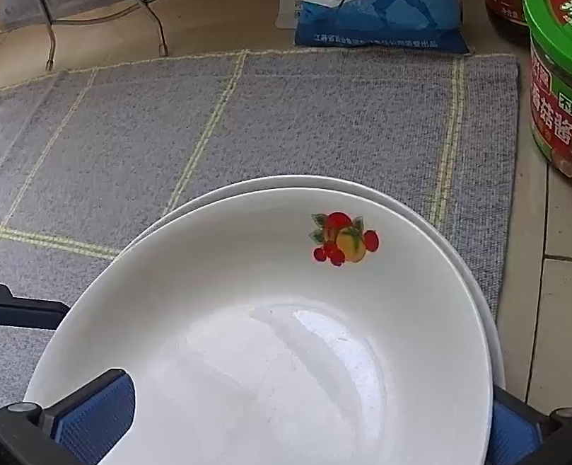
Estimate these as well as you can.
depth at the point at (462, 166) ... 24 cm
excess range of the point at (470, 51) relative to the point at (535, 387) ... 10 cm
the point at (198, 356) distance to camera ... 16 cm
the point at (121, 340) depth (from camera) ... 17 cm
front-most of the point at (401, 233), the point at (189, 120) ... the point at (401, 233)
